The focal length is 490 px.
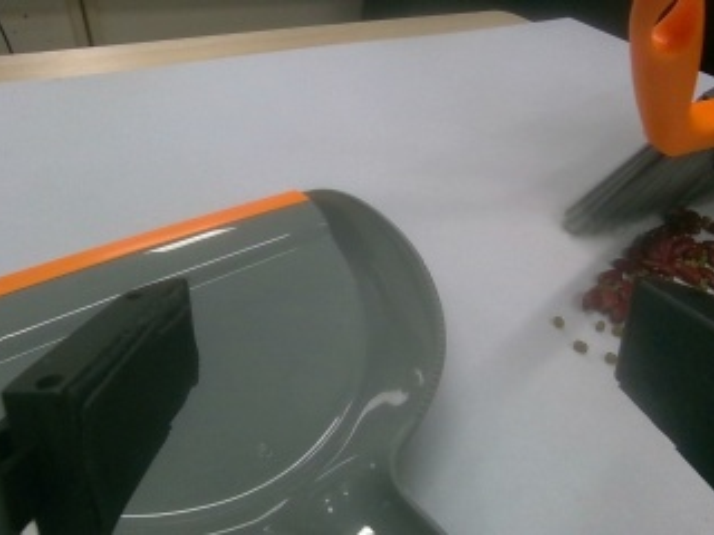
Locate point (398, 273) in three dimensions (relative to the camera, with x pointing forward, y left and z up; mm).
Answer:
(216, -18, -2)

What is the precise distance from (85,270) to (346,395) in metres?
0.12

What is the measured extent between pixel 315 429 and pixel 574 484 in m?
0.09

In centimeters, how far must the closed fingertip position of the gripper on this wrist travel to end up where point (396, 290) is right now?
10.2

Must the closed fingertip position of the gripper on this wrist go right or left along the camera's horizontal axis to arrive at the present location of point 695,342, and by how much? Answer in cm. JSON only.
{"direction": "right", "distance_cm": 4.2}

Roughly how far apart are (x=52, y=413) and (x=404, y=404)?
0.14 m

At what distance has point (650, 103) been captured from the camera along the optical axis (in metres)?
0.21

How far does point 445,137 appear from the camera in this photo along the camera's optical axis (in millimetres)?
333

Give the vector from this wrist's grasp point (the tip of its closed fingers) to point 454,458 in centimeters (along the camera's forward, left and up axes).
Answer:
(5.1, -2.3, -5.7)

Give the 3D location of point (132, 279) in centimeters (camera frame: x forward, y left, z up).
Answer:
(19.4, 9.0, -0.5)

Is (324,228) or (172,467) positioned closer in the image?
(172,467)

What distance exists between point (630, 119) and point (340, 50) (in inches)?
9.96

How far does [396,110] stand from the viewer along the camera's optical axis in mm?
352

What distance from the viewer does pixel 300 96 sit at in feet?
1.13

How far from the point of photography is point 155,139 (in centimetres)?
28.0

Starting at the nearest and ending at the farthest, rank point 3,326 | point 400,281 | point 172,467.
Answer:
point 172,467 → point 3,326 → point 400,281

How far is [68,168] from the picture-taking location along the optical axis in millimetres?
250

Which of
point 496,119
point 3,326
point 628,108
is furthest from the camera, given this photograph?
point 628,108

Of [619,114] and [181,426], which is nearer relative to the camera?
[181,426]

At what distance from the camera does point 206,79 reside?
1.124 ft

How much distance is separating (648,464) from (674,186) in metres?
0.18

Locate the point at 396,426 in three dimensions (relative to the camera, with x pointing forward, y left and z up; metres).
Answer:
(0.170, -0.014, -0.056)

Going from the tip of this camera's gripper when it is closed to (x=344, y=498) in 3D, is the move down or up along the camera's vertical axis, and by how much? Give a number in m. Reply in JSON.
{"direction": "down", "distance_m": 0.064}

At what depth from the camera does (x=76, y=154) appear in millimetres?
259

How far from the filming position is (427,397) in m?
0.18

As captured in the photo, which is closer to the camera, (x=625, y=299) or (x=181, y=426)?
(x=181, y=426)

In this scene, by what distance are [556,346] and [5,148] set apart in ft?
0.96
